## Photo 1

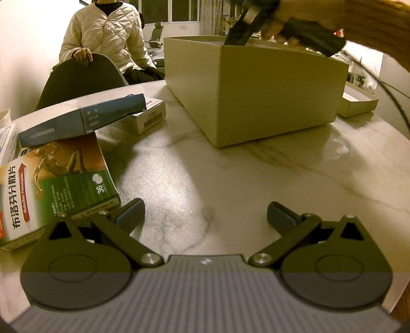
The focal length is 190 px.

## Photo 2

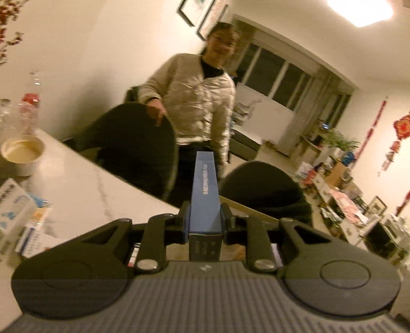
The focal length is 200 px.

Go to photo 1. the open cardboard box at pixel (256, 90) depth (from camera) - 18.5 cm
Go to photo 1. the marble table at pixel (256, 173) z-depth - 19.0 cm
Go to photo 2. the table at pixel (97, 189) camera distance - 40.3 cm
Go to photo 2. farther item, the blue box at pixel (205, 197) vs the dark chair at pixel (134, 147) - The dark chair
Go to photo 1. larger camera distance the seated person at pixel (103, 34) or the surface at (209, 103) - The seated person at pixel (103, 34)
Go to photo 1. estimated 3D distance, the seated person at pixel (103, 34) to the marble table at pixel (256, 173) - 104.4 cm
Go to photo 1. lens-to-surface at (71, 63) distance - 58.3 cm
